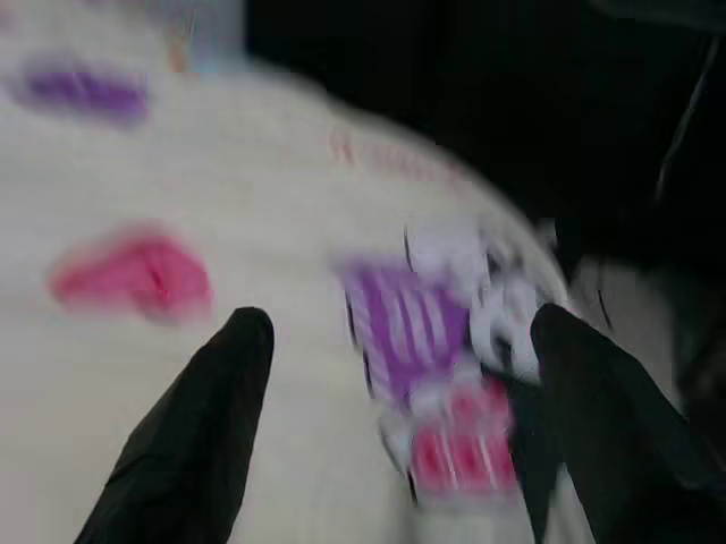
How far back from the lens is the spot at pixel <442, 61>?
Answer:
The camera is 94.2 cm from the spot at pixel <442, 61>.
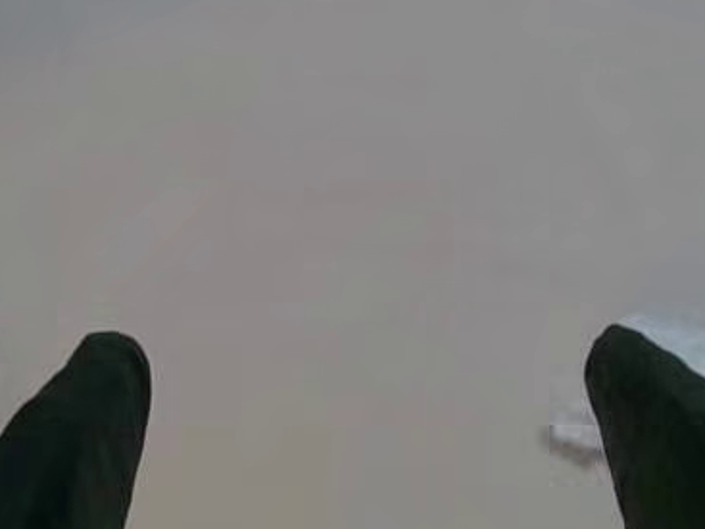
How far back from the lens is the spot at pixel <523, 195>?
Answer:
The camera is 37.1 cm from the spot at pixel <523, 195>.
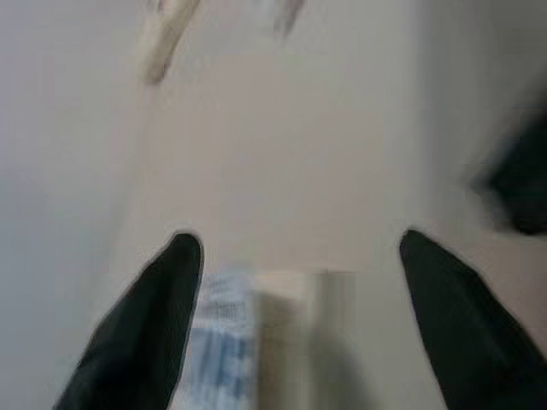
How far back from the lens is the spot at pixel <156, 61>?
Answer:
The camera is 99.4 cm from the spot at pixel <156, 61>.
